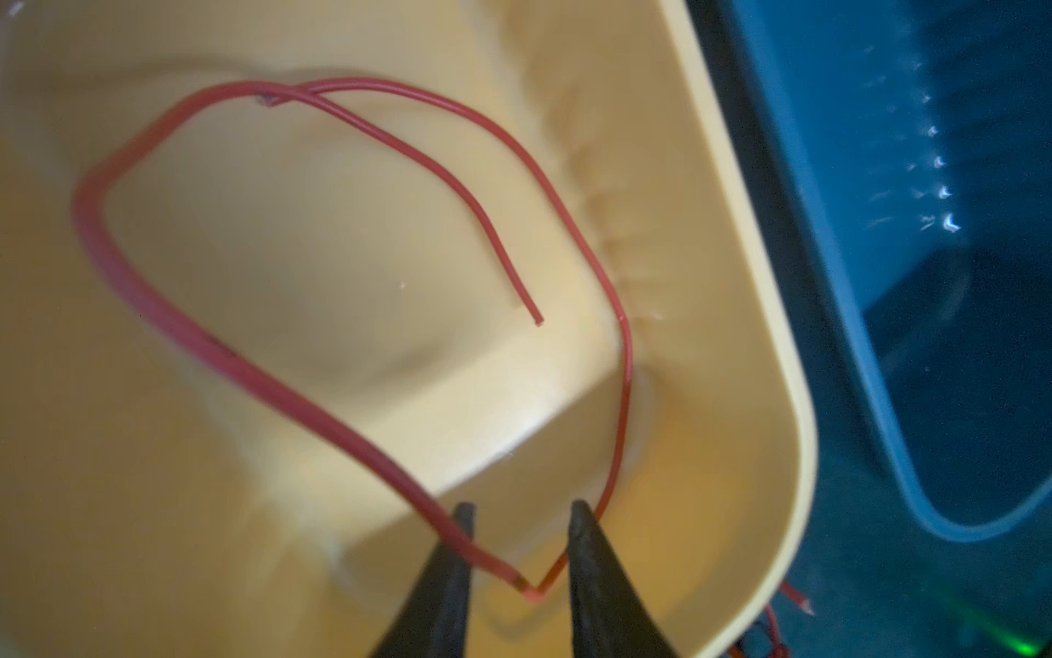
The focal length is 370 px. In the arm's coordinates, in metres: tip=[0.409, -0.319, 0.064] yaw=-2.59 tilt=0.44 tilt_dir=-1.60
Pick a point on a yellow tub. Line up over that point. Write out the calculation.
Yellow tub: pixel (199, 533)
Spot straight below the gripper: (484, 448)
Gap right in the picture ≈ -0.079 m
Gap up in the picture ≈ -0.001 m
Picture right, in the arm's axes = (cos(yaw), sin(yaw)) = (cos(-2.59), sin(-2.59)) = (-0.852, -0.524)
Picture up, in the arm's axes = (-sin(yaw), cos(yaw)) = (0.524, -0.852)
Move = gap right × picture right + gap up × picture up = -0.079 × (-0.852, -0.524) + (-0.001) × (0.524, -0.852) = (0.067, 0.042) m
New position = tip + move = (0.409, -0.319) + (0.067, 0.042) = (0.476, -0.277) m
Length of the move = √(0.067² + 0.042²) = 0.079 m
Lined up to begin with (within 0.02 m)? 0.079 ≥ 0.02, so no
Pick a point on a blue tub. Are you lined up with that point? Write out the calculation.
Blue tub: pixel (904, 94)
Spot straight below the gripper: (484, 448)
Gap right in the picture ≈ 0.196 m
Gap up in the picture ≈ 0.139 m
Picture right, in the arm's axes = (cos(yaw), sin(yaw)) = (cos(-2.59), sin(-2.59)) = (-0.852, -0.524)
Picture up, in the arm's axes = (-sin(yaw), cos(yaw)) = (0.524, -0.852)
Move = gap right × picture right + gap up × picture up = 0.196 × (-0.852, -0.524) + 0.139 × (0.524, -0.852) = (-0.094, -0.221) m
New position = tip + move = (0.409, -0.319) + (-0.094, -0.221) = (0.315, -0.540) m
Length of the move = √((-0.094)² + (-0.221)²) = 0.240 m
Lined up (within 0.02 m)? 0.240 ≥ 0.02, so no
